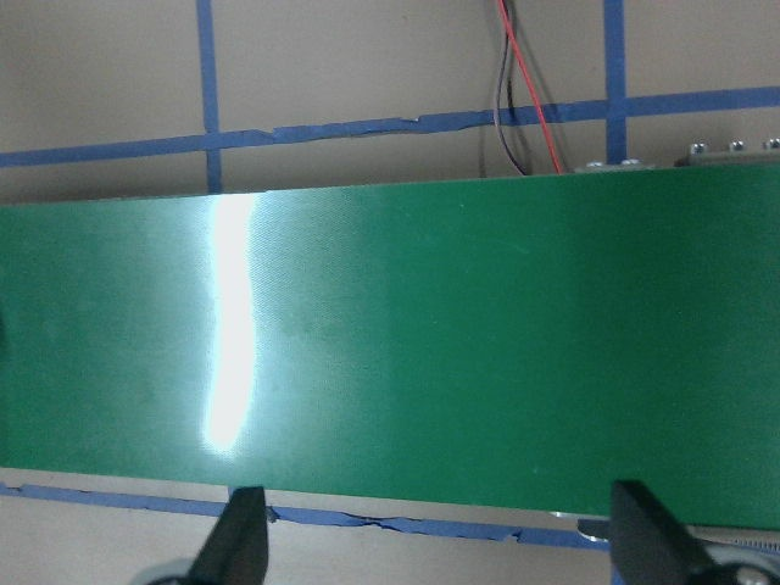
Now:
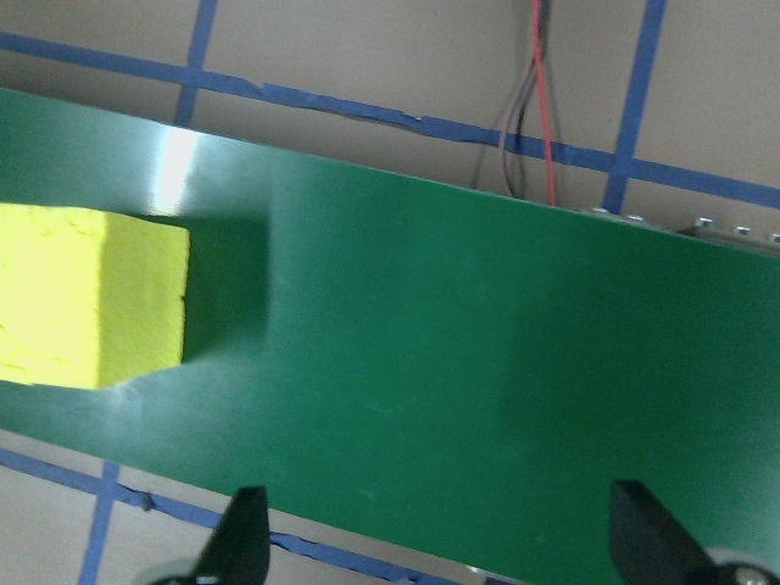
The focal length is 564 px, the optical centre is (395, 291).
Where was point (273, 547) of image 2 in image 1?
[385, 531]
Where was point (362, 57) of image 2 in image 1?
[351, 80]
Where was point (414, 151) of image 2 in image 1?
[420, 150]
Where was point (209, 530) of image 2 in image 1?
[329, 528]
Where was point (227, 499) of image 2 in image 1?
[337, 498]
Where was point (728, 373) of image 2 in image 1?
out of view
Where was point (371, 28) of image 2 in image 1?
[352, 51]
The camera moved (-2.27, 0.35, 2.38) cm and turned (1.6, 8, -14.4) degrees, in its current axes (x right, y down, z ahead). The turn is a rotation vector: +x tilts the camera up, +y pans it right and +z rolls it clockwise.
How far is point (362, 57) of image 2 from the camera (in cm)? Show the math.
Same point in image 1: (351, 80)
Lens distortion: small
Corrected for the turn = (351, 80) rotated by (-1.6, -8, 14.4) degrees = (325, 81)
Shift in x = 325 - 362 = -37 px
Pixels from centre = 325 - 395 = -70 px
Depth = (focal length × move right - pixels from centre × move ahead) / shift = (564 × (-2.27) - (-70) × 2.38) / (-37) = (-1280.28 - (-166.6)) / (-37) = -1113.68 / (-37) = 30.1 cm
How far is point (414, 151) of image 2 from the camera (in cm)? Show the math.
Same point in image 1: (420, 150)
Lens distortion: small
Corrected for the turn = (420, 150) rotated by (-1.6, -8, 14.4) degrees = (374, 167)
Shift in x = 374 - 414 = -40 px
Pixels from centre = 374 - 395 = -21 px
Depth = (focal length × move right - pixels from centre × move ahead) / shift = (564 × (-2.27) - (-21) × 2.38) / (-40) = (-1280.28 - (-49.98)) / (-40) = -1230.3 / (-40) = 30.8 cm
